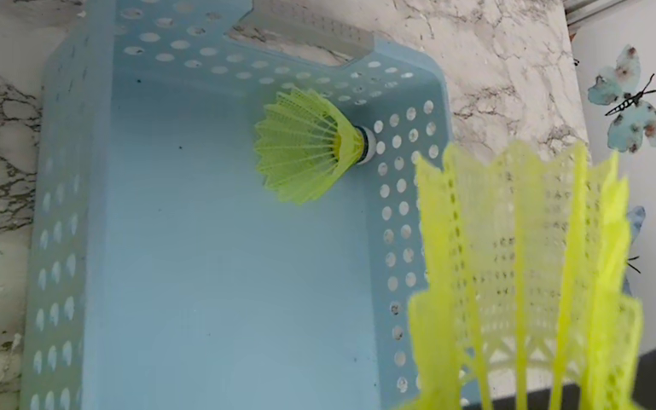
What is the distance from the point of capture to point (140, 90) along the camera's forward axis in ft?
1.146

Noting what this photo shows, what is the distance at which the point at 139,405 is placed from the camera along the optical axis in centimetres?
32.8

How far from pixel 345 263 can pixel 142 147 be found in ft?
0.473

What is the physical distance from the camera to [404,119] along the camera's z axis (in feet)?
1.318

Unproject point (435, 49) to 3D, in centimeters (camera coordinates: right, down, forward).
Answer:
(9.9, -13.5, 52.9)

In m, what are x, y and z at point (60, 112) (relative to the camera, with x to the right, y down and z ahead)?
(-0.108, -0.041, 0.292)

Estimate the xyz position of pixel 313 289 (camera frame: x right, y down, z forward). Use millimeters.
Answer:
(-4, 48, 398)

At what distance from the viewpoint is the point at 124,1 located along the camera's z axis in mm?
279

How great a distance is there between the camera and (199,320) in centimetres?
35.0

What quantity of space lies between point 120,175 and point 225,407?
12.5 cm

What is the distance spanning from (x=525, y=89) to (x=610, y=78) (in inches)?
8.60

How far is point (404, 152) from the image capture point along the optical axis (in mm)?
403

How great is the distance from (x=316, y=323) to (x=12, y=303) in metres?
0.154

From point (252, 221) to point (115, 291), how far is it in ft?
0.259

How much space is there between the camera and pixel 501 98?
589 millimetres

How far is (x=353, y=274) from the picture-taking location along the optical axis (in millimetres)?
420

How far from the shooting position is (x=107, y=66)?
0.261m
